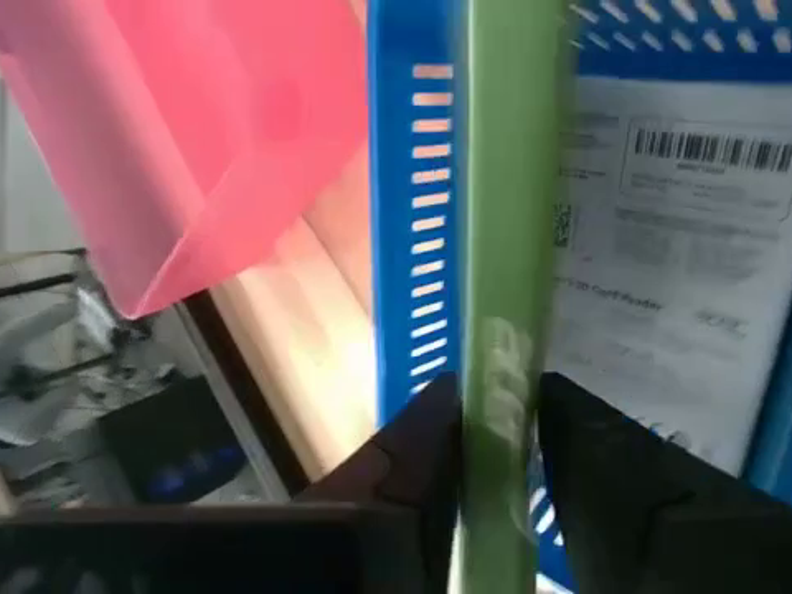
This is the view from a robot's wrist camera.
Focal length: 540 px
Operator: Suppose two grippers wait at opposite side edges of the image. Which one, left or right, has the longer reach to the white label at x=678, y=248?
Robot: left
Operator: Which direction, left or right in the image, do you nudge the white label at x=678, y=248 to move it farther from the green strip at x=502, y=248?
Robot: right
